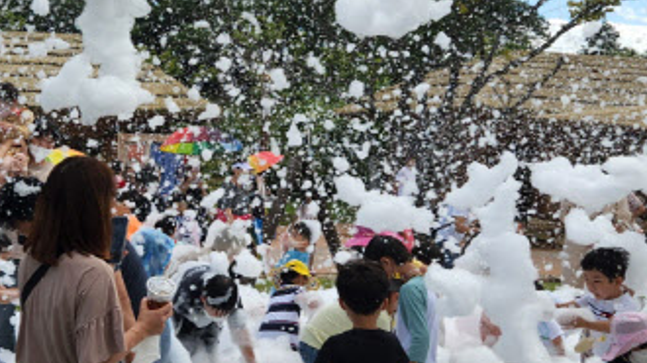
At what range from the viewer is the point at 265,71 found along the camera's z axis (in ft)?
44.5

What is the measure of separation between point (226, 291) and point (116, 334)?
241 centimetres

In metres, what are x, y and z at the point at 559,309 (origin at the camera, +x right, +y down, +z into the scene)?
(1.34, 0.73, 4.87)

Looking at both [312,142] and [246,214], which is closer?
[246,214]

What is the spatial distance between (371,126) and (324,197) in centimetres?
139

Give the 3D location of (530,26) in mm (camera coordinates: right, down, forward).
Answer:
(2823, -2175, 11250)

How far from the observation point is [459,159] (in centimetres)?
1511

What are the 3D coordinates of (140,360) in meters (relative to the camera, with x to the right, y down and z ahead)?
(-0.74, 0.71, 3.10)

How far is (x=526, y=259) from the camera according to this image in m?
4.86

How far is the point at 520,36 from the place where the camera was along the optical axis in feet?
45.1

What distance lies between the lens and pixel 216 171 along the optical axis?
41.2 ft

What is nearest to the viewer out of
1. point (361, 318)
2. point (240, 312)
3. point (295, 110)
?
point (361, 318)

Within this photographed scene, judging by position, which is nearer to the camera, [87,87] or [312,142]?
[87,87]

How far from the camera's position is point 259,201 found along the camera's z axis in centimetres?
1022

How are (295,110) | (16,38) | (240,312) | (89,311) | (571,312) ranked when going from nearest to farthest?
(89,311), (571,312), (240,312), (295,110), (16,38)

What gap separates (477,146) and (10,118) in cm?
1133

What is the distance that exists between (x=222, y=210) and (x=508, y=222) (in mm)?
5081

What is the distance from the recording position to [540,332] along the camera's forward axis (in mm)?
5909

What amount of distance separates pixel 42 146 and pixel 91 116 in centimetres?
131

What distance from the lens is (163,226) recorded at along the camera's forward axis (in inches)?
248

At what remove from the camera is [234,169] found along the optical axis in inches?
453

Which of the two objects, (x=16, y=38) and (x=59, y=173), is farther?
(x=16, y=38)

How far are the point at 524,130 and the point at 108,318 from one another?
14328 mm
